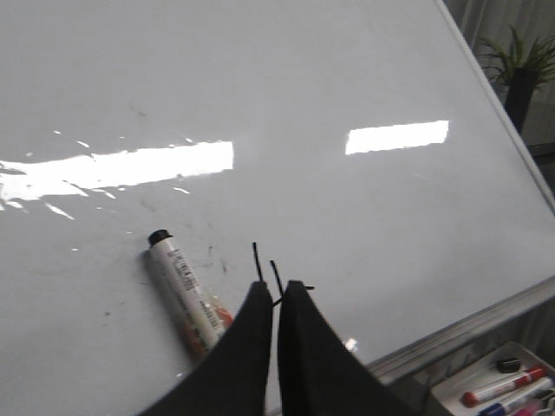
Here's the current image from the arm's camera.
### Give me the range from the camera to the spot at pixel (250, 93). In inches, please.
The distance between the lens and the spot at pixel (250, 93) is 14.5in.

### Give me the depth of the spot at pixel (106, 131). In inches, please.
The estimated depth of the spot at pixel (106, 131) from the camera is 11.4in.

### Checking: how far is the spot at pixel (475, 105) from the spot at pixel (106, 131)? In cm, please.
The distance of the spot at pixel (475, 105) from the spot at pixel (106, 131) is about 46.1cm.

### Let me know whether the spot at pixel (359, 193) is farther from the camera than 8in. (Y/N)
Y

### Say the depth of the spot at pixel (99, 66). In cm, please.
The spot at pixel (99, 66) appears at a camera distance of 30.5cm.

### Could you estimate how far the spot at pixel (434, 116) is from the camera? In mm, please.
The depth of the spot at pixel (434, 116) is 498mm.

